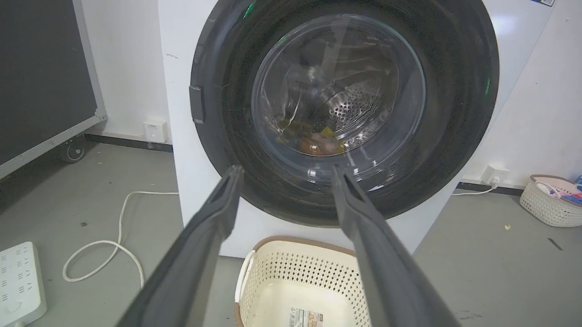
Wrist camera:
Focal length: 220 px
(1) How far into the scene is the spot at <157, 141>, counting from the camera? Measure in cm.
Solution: It's about 107.3cm away.
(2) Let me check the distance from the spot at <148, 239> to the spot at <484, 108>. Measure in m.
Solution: Just about 0.881m.
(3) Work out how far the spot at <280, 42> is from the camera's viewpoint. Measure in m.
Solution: The camera is 0.360m from the spot at <280, 42>.
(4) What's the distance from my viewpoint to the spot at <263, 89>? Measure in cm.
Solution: Approximately 41.2cm.
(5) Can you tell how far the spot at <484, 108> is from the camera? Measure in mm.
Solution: 341mm, roughly.
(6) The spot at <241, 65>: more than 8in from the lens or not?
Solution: yes
